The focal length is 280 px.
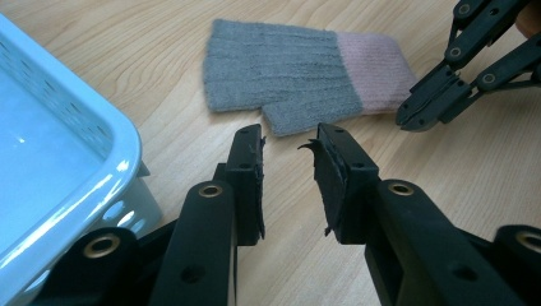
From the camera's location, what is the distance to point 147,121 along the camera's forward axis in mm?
181

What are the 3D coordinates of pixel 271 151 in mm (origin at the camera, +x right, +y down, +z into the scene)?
(0, -1, 182)

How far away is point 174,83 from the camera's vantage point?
0.199 metres

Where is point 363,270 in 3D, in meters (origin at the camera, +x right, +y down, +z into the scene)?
(0.051, 0.066, 0.154)

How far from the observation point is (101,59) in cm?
20.1

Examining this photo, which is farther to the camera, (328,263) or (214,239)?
(328,263)

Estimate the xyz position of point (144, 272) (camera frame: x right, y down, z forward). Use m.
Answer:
(-0.029, 0.028, 0.064)

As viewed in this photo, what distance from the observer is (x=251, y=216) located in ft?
0.279

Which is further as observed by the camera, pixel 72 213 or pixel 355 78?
pixel 355 78

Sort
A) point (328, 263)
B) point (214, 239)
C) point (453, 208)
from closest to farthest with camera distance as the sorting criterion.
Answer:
point (214, 239) → point (328, 263) → point (453, 208)

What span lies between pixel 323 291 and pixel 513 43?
304 mm

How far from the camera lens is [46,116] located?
0.563 feet

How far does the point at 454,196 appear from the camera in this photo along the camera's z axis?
183mm

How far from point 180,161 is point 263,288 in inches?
3.46

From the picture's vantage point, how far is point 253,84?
19.7cm

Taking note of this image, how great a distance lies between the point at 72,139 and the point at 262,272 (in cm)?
13.7

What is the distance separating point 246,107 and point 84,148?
10.2cm

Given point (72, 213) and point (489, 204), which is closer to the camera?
point (72, 213)

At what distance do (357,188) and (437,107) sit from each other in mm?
111

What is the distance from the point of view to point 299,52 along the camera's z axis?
216 mm

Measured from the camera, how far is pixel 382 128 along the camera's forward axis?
202mm

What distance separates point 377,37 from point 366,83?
6.3 cm

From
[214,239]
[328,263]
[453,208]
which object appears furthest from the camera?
[453,208]
